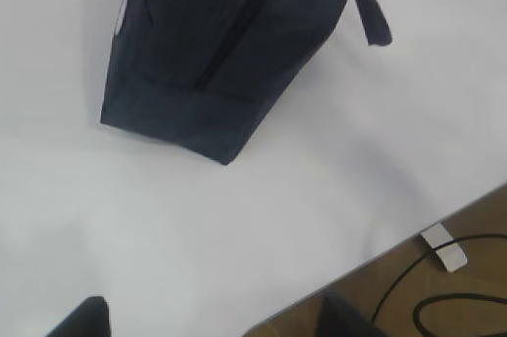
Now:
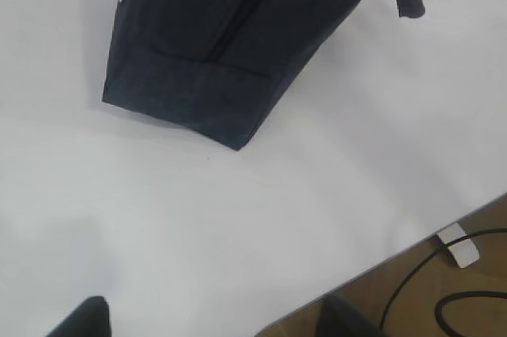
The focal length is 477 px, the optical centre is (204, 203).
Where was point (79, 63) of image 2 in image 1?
[78, 86]
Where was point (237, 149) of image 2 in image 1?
[226, 163]
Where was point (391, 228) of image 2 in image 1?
[367, 235]
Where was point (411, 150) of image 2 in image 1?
[385, 162]
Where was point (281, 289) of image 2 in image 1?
[267, 293]
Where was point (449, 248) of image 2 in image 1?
[436, 252]
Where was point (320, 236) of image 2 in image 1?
[302, 243]
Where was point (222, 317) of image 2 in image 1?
[213, 319]
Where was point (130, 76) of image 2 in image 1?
[126, 100]
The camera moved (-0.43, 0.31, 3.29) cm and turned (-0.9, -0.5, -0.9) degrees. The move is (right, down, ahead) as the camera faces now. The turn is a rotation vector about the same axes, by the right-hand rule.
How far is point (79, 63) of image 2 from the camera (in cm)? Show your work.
Match in image 1: (78, 86)
Lens distortion: small
Corrected for the turn = (78, 86) rotated by (0.9, 0.5, 0.9) degrees = (84, 76)
Disparity in y = 76 - 63 = 13 px
Pixels from centre = 76 - 203 = -127 px
Depth = (focal length × move down - pixels from centre × move ahead) / disparity = (477 × 0.31 - (-127) × 3.29) / 13 = (147.87 - (-417.83)) / 13 = 565.7 / 13 = 43.5 cm
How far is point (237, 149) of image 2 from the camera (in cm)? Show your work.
Match in image 1: (226, 163)
Lens distortion: small
Corrected for the turn = (226, 163) rotated by (0.9, 0.5, 0.9) degrees = (231, 156)
Disparity in y = 156 - 149 = 7 px, too small to triangulate
Estimated depth ≈ 39.4 cm
